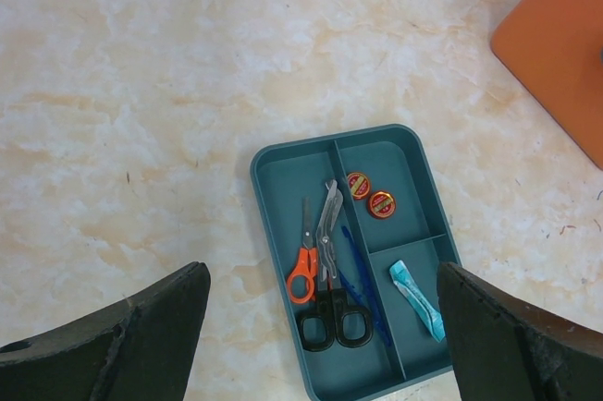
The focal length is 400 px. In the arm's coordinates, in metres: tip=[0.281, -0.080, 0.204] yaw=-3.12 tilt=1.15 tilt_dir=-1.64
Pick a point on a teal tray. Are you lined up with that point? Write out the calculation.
Teal tray: pixel (350, 374)
Spot straight below the gripper: (274, 306)
Gap right in the image: about 0.064 m
Gap up in the image: about -0.054 m
Image right, in the arm's axes = (cos(yaw), sin(yaw)) = (cos(-3.12), sin(-3.12)) = (-1.000, -0.022)
Image up, in the arm's axes = (-sin(yaw), cos(yaw)) = (0.022, -1.000)
Move = gap right * image right + gap up * image up = 0.064 * (-1.000, -0.022) + (-0.054) * (0.022, -1.000) = (-0.065, 0.053) m
Goal = tip + move = (0.281, -0.080) + (-0.065, 0.053) = (0.216, -0.027) m
Length of the move = sqrt((-0.065)^2 + 0.053^2) = 0.084 m
Lined up (within 0.02 m)? 0.084 >= 0.02, so no
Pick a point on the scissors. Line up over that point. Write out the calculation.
Scissors: pixel (304, 270)
Spot straight below the gripper: (274, 306)
Gap right in the image: about 0.023 m
Gap up in the image: about 0.030 m
Image right, in the arm's axes = (cos(yaw), sin(yaw)) = (cos(-3.12), sin(-3.12)) = (-1.000, -0.022)
Image up, in the arm's axes = (-sin(yaw), cos(yaw)) = (0.022, -1.000)
Move = gap right * image right + gap up * image up = 0.023 * (-1.000, -0.022) + 0.030 * (0.022, -1.000) = (-0.022, -0.031) m
Goal = tip + move = (0.281, -0.080) + (-0.022, -0.031) = (0.259, -0.111) m
Length of the move = sqrt((-0.022)^2 + (-0.031)^2) = 0.038 m
Lined up before the move (within 0.02 m)? 0.038 >= 0.02, so no
